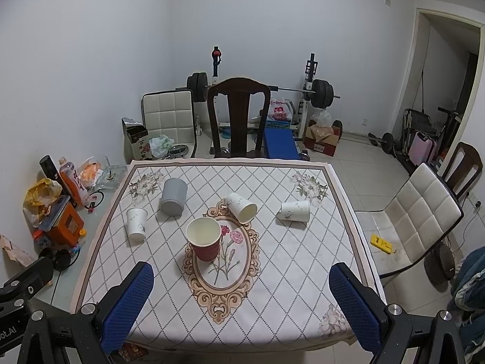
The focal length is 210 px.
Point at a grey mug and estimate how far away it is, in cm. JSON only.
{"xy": [173, 196], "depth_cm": 64.2}
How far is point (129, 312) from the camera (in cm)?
8.5
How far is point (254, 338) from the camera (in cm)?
42.8
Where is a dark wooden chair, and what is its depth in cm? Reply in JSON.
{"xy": [238, 121], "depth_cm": 139.0}
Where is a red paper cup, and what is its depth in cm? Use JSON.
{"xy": [205, 239], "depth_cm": 50.5}
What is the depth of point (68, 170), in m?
0.58
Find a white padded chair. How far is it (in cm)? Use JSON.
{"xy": [420, 217], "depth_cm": 82.1}
